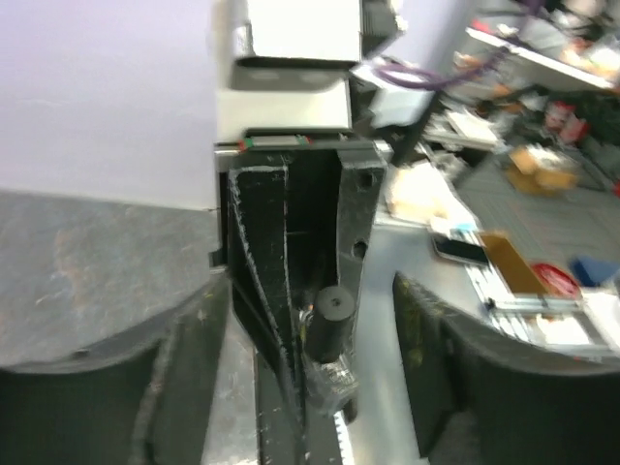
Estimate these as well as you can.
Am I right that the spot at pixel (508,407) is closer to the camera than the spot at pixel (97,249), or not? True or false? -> true
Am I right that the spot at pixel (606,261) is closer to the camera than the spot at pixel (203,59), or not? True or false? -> false
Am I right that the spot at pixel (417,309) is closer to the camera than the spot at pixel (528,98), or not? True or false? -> true
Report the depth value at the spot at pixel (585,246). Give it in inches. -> approx. 104.4 inches
